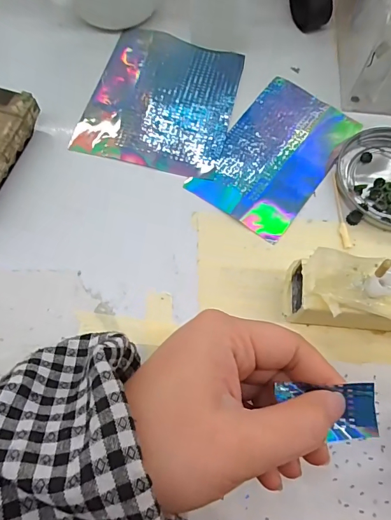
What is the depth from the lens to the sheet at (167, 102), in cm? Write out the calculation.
Opposite edges: (93, 92), (229, 127)
Actual span across the view ≈ 10.6 cm
Apparent span = √((229 - 93)² + (127 - 92)²) = 140 px
Focal length ≈ 390 px
Depth = focal length × actual span / apparent span = 390 × 10.6 / 140 = 29.5 cm
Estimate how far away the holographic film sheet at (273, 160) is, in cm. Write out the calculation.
Opposite edges: (314, 96), (227, 214)
Actual span across the view ≈ 10.5 cm
Apparent span = √((314 - 227)² + (214 - 96)²) = 147 px
Depth = focal length × actual span / apparent span = 390 × 10.5 / 147 = 27.9 cm
